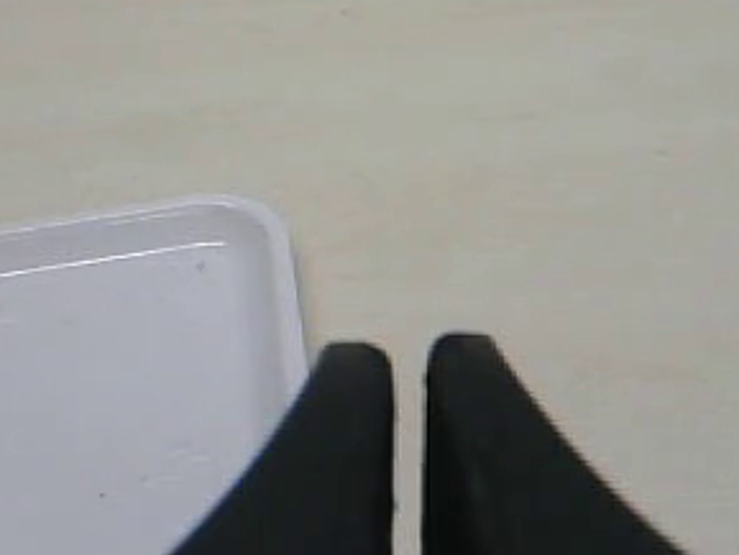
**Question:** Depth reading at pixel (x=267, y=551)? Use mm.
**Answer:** 80 millimetres

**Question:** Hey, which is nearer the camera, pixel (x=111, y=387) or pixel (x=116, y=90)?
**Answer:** Pixel (x=111, y=387)

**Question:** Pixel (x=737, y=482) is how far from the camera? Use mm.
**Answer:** 350 millimetres

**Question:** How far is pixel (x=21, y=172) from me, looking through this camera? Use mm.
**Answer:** 480 millimetres

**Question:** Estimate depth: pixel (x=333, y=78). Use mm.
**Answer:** 514 millimetres

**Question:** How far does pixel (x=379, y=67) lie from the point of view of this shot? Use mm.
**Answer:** 518 millimetres

